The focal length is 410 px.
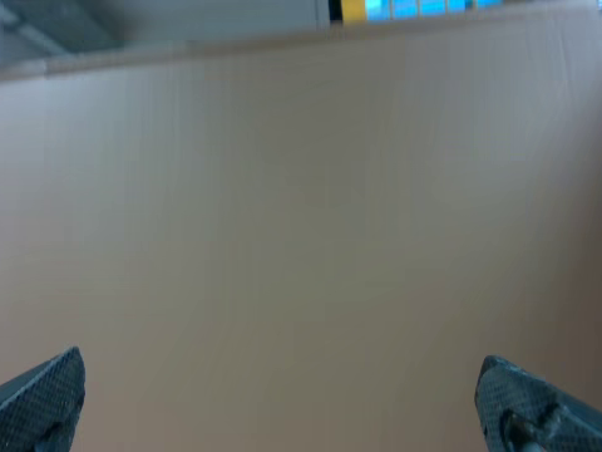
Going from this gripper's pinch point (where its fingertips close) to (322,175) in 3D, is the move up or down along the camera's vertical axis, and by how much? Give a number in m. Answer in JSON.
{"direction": "up", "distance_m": 0.098}

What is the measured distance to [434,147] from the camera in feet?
1.663

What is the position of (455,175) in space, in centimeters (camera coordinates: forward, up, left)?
(50.6, 6.2, -18.9)

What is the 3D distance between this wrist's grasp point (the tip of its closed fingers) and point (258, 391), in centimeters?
45.8

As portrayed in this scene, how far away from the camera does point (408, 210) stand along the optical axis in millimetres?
508

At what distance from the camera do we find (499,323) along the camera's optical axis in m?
0.506

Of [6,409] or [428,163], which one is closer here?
[6,409]

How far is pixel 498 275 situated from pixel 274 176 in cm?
30.1

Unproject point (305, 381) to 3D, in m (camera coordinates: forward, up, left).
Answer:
(0.513, -0.195, -0.005)

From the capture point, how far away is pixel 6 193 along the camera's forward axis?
1.730 ft

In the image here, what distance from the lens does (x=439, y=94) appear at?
0.507 meters

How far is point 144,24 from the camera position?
1953 millimetres

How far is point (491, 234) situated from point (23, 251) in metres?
0.607

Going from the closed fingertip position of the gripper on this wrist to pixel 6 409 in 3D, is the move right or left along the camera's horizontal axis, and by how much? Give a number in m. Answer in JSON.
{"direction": "left", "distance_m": 0.045}

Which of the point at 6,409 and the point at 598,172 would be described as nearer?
the point at 6,409

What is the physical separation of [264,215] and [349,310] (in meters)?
0.160

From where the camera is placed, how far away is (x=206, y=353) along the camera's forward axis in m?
0.518

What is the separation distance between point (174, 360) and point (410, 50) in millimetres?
493

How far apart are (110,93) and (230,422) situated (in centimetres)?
45.4

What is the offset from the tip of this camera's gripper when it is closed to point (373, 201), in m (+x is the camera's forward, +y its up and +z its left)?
(0.414, 0.065, -0.094)

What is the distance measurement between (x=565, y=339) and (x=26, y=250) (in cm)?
69.7

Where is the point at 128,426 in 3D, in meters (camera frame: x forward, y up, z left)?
(0.522, -0.264, 0.227)

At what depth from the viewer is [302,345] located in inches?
20.21

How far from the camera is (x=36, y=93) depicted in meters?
0.522
